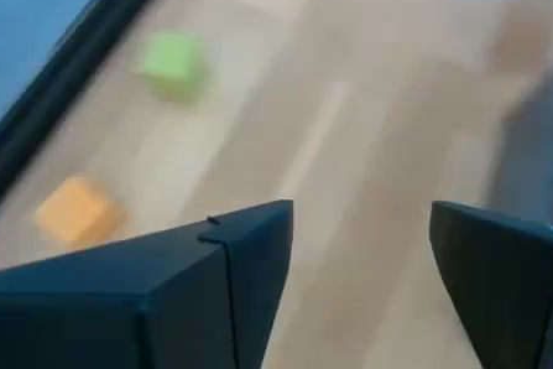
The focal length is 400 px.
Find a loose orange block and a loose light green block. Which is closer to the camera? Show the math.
Loose orange block: at (77, 211), depth: about 22.7 cm
Loose light green block: at (175, 63), depth: about 25.7 cm
Depths: 22.7 < 25.7
Closer: loose orange block
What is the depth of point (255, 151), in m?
0.274
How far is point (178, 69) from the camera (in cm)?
25.8
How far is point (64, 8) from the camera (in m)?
0.287
